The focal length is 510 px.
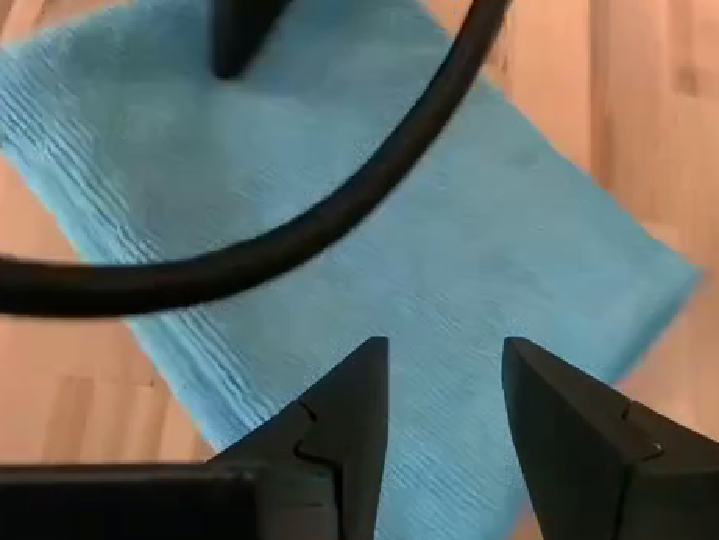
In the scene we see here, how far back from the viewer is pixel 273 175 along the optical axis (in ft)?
0.59

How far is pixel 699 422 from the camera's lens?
18.2 cm

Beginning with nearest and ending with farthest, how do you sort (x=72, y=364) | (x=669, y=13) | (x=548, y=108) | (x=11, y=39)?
(x=72, y=364)
(x=11, y=39)
(x=548, y=108)
(x=669, y=13)

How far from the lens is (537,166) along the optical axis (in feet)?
0.66

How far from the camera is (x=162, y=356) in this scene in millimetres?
163

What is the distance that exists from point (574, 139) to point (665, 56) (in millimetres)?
76

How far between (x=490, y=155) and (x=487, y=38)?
0.142 feet

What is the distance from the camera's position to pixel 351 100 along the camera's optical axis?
7.62 inches

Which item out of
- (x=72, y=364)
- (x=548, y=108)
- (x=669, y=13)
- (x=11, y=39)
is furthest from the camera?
(x=669, y=13)

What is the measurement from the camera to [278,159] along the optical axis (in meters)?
0.18

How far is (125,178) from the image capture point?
0.573ft

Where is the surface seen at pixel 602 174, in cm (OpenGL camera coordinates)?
(10.4, 4.1, -20.6)

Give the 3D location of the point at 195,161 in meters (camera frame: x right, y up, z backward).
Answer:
(-0.056, 0.037, -0.179)

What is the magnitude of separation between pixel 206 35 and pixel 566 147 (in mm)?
149

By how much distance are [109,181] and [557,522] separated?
0.538 ft

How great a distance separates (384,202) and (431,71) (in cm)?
6.3

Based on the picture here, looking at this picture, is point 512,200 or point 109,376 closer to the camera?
point 109,376

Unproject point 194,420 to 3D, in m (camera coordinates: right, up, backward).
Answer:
(-0.050, -0.046, -0.159)

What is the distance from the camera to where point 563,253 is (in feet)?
0.63

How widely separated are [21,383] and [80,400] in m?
0.02

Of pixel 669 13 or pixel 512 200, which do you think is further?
pixel 669 13

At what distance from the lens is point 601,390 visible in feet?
0.25

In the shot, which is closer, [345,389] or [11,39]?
[345,389]
